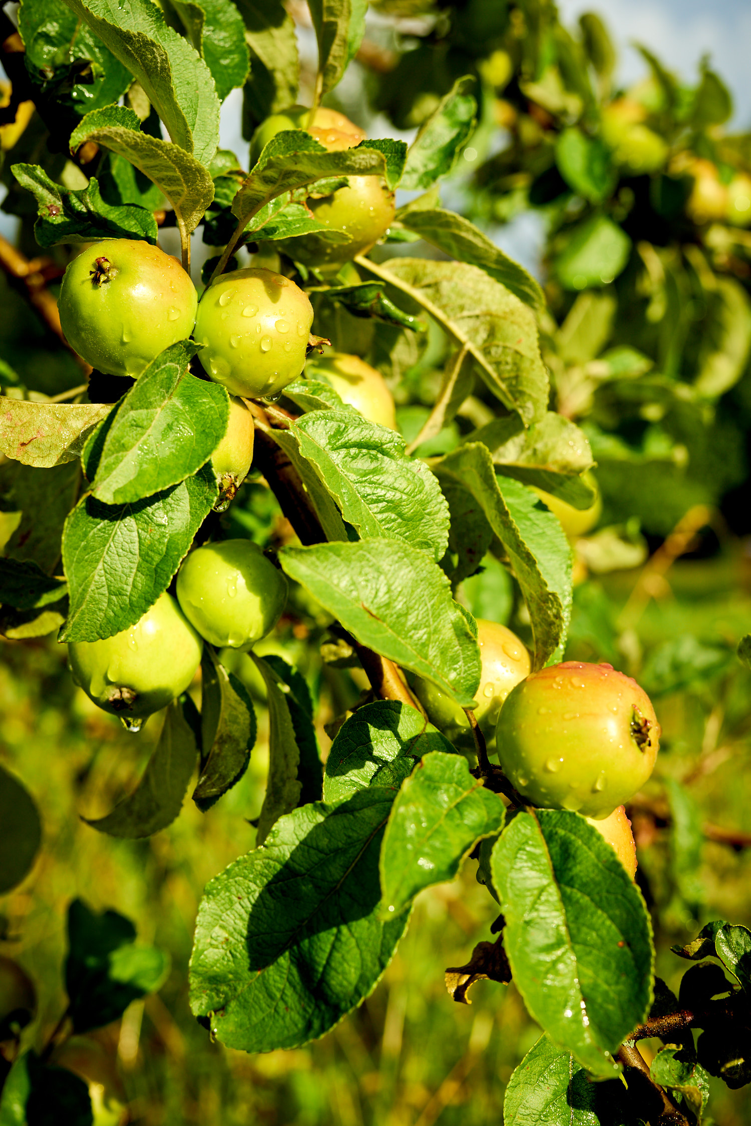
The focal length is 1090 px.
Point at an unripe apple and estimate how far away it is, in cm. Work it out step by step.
Pixel: (578, 737)
Endpoints: (498, 728), (658, 746)
Span in the image = √((658 − 498)² + (746 − 728)²) = 161 px
Physical span ≈ 5.0 cm
Depth = focal length × physical span ÷ span in the image = 1090 × 5.0 ÷ 161 = 33.9 cm
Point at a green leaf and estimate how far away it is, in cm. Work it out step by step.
Pixel: (294, 929)
Endpoints: (229, 1046), (375, 789)
Span in the image = √((375 − 229)² + (1046 − 789)²) = 296 px
Physical span ≈ 8.9 cm
Depth = focal length × physical span ÷ span in the image = 1090 × 8.9 ÷ 296 = 32.8 cm
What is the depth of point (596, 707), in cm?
34.2
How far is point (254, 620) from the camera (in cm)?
36.8
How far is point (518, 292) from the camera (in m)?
0.468
